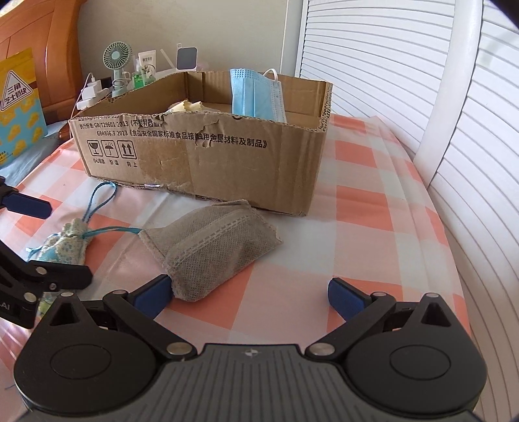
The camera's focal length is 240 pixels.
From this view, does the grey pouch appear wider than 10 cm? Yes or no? no
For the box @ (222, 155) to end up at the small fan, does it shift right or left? left
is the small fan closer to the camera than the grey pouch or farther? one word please farther
